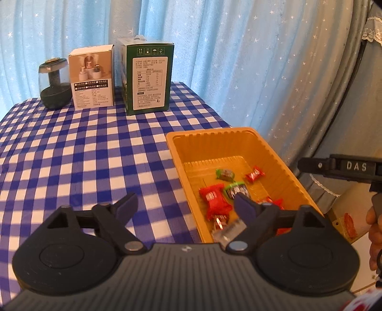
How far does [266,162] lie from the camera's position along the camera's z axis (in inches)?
13.96

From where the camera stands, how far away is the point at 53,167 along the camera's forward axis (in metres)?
0.310

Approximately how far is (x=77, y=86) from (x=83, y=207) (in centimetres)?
37.9

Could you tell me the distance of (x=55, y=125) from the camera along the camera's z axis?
418 millimetres

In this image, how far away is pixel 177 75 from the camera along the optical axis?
2.487ft

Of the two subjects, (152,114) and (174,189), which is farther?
(152,114)

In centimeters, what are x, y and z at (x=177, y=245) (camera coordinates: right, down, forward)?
(-0.3, 3.5, 6.0)

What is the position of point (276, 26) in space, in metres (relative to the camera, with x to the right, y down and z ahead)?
(0.428, -0.592, 0.611)

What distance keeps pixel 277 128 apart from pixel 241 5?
32.63 inches

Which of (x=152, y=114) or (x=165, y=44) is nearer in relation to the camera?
(x=165, y=44)

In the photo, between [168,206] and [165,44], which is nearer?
[168,206]

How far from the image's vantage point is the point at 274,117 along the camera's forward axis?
3.452 feet

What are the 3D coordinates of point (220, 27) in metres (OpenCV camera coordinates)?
(0.157, -0.555, 0.649)

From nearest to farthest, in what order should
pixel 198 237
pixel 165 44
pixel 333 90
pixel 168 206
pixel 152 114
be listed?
pixel 198 237 < pixel 168 206 < pixel 165 44 < pixel 152 114 < pixel 333 90

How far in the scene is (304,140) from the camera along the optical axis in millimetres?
1025

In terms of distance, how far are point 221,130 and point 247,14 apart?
0.636 meters

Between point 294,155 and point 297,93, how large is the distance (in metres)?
0.455

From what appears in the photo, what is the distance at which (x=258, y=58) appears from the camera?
72.3 cm

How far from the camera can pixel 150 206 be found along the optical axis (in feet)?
0.962

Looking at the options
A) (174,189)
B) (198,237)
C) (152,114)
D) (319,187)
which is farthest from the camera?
(319,187)

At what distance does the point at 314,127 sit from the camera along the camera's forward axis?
0.978 m

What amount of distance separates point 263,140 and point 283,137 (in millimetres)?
899

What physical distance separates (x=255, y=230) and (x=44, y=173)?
1.322 feet
